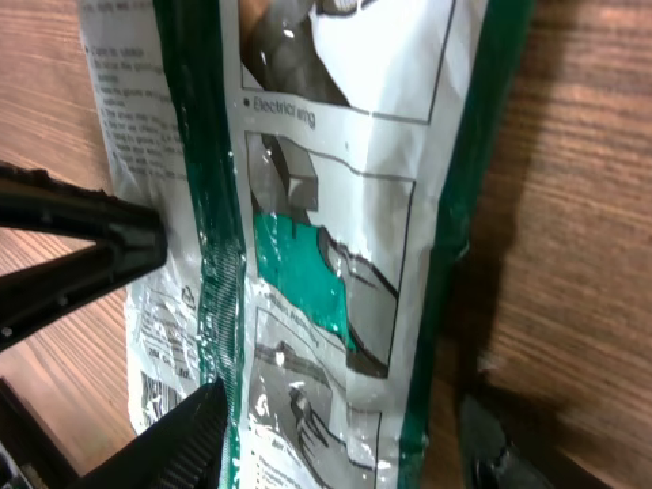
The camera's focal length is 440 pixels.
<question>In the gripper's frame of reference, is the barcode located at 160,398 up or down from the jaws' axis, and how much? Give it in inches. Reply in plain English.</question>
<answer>You'd move 2 inches down.</answer>
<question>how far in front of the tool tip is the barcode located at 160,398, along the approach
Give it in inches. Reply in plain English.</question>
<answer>About 2 inches along the axis.</answer>
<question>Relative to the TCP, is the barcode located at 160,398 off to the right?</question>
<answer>no</answer>
